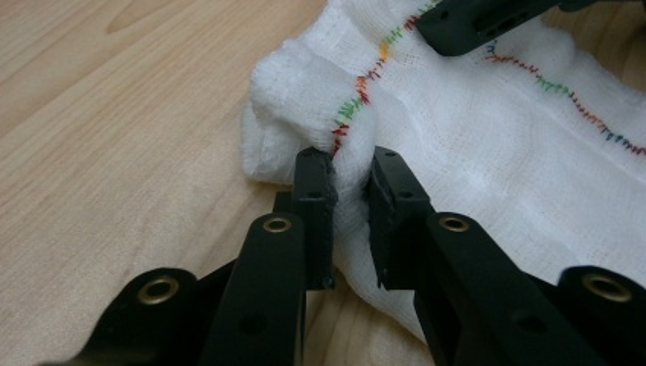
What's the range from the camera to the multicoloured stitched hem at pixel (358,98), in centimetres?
9.5 centimetres
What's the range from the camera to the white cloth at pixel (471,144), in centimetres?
11.0 centimetres
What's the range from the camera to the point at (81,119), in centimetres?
11.2 centimetres
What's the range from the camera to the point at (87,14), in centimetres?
12.7 centimetres
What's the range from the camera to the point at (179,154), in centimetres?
11.2 centimetres
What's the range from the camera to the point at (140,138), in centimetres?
11.3 centimetres
